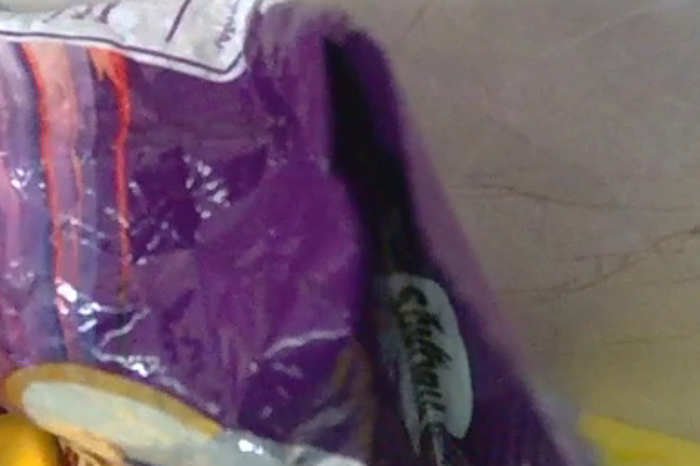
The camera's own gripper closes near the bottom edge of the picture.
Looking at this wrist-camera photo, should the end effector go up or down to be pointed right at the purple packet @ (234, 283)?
In the picture, up.
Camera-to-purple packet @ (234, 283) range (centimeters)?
Looks like 5.9 cm.
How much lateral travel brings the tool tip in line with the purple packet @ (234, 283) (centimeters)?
Close to 0.5 cm to the left.
